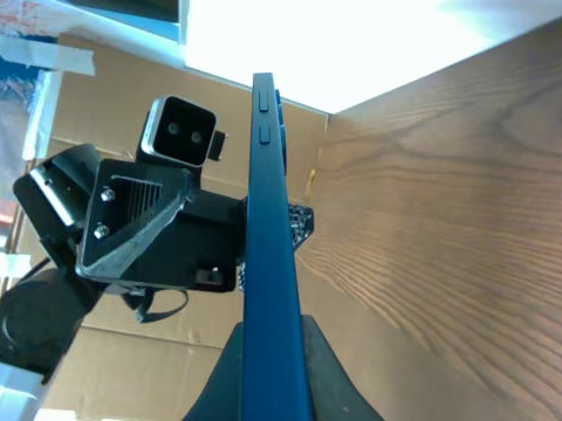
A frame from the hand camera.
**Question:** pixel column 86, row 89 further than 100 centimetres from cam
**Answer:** No

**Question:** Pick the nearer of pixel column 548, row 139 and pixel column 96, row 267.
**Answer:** pixel column 96, row 267

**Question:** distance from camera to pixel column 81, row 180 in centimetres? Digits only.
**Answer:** 28.4

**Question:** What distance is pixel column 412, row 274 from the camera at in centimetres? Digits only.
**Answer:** 47.9

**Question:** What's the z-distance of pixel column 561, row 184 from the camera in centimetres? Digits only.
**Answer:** 32.8

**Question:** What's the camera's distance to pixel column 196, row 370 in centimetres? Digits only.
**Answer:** 87.5

